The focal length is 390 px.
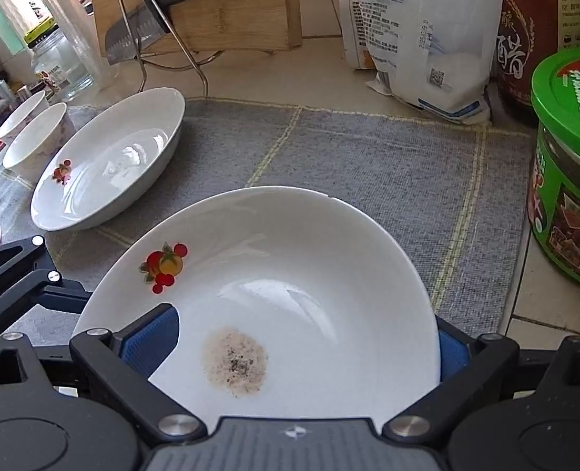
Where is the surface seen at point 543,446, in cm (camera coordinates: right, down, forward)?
(3.9, 3.3, 4.5)

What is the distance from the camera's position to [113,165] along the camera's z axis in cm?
34.7

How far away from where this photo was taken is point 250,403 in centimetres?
14.6

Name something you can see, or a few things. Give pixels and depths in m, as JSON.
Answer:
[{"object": "plate", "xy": [309, 282], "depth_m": 0.159}, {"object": "oval dish", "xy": [109, 160], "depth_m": 0.357}]

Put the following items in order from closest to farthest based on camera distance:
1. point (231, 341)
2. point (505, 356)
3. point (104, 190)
point (505, 356), point (231, 341), point (104, 190)

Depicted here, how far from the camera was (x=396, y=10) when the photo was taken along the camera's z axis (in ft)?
0.701

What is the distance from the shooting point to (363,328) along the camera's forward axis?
135 mm

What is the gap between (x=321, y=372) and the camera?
0.460 feet

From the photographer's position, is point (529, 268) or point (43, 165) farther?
point (43, 165)

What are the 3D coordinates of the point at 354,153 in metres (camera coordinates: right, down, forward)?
(0.042, -0.054, 0.251)

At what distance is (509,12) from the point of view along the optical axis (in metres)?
0.164

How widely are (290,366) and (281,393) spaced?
0.45 inches

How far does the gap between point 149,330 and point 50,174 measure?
322mm

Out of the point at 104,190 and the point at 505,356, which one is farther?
the point at 104,190

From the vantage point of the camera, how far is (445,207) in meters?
0.201

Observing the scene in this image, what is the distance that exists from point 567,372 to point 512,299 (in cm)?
10.3

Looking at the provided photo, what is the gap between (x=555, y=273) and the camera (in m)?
0.157
